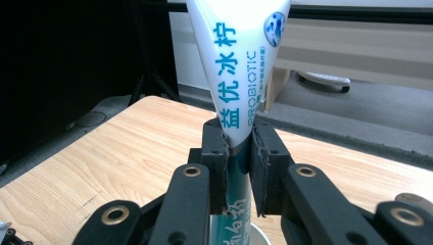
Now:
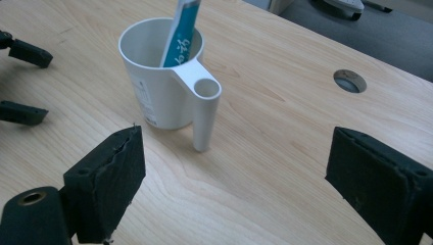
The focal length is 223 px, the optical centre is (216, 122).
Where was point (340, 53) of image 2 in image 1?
[384, 170]
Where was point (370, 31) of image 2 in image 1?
[364, 99]
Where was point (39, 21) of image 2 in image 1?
[61, 193]
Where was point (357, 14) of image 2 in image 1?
[346, 87]
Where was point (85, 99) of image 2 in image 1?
out of view
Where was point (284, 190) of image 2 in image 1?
out of view
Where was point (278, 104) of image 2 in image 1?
out of view
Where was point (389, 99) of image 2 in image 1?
out of view
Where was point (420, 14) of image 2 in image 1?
[409, 84]
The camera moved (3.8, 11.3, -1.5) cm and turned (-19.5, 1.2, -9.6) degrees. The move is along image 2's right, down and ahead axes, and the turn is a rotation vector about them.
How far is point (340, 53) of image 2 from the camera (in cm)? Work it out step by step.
In image 1: (384, 170)
Lens distortion: small
Corrected for the turn = (384, 170) rotated by (19.5, -1.2, 9.6) degrees = (368, 119)
Parallax in y = 119 - 53 = 66 px
Pixels from centre = 119 - 122 = -3 px
Depth = (focal length * move down - pixels from centre * move ahead) / parallax = (223 * 11.3 - (-3) * (-1.5)) / 66 = (2519.9 - 4.5) / 66 = 2515.4 / 66 = 38.1 cm
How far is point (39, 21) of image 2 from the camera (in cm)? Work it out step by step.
In image 1: (61, 193)
Lens distortion: small
Corrected for the turn = (61, 193) rotated by (19.5, -1.2, 9.6) degrees = (55, 89)
Parallax in y = 89 - 21 = 68 px
Pixels from centre = 89 - 122 = -33 px
Depth = (focal length * move down - pixels from centre * move ahead) / parallax = (223 * 11.3 - (-33) * (-1.5)) / 68 = (2519.9 - 49.5) / 68 = 2470.4 / 68 = 36.3 cm
